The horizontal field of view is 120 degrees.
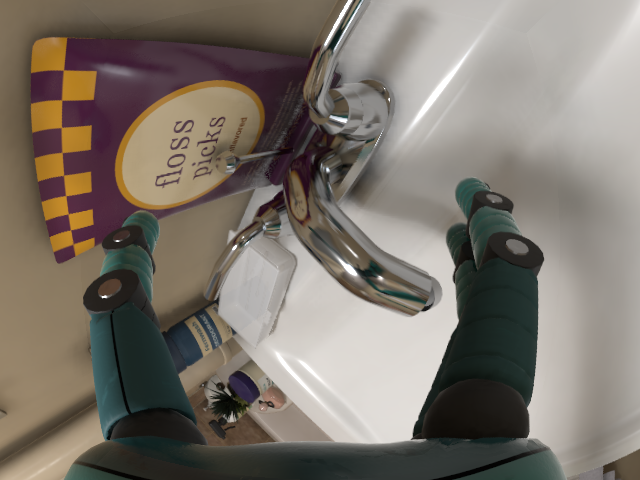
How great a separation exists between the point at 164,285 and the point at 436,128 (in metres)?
0.32

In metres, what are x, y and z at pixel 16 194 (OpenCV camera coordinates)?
(-0.165, -0.025, 0.106)

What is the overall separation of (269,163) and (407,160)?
0.387 ft

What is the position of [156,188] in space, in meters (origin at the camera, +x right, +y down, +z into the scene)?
(-0.101, -0.032, 0.168)

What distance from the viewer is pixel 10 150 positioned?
0.292 feet

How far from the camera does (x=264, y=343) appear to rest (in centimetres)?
42.7

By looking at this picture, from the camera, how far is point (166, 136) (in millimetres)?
145

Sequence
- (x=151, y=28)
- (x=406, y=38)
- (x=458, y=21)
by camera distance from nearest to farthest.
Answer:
(x=151, y=28)
(x=458, y=21)
(x=406, y=38)

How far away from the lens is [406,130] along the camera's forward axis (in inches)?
8.37

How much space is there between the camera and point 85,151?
4.40 inches

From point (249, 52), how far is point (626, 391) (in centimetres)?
44.9

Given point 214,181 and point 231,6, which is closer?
point 231,6

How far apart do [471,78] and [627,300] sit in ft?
0.86

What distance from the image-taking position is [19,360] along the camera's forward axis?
17.3 centimetres

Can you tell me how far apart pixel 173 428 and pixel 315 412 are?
1.454ft

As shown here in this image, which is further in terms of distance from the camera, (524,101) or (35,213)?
(524,101)

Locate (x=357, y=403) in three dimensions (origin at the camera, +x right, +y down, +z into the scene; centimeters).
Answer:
(5.5, 23.9, 40.1)

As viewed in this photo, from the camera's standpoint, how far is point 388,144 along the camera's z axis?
0.737ft

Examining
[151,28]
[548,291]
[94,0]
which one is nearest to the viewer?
[94,0]

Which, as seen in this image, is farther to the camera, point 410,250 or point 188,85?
point 410,250

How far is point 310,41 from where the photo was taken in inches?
7.96

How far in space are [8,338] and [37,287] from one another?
0.224ft

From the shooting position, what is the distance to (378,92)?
0.20 m
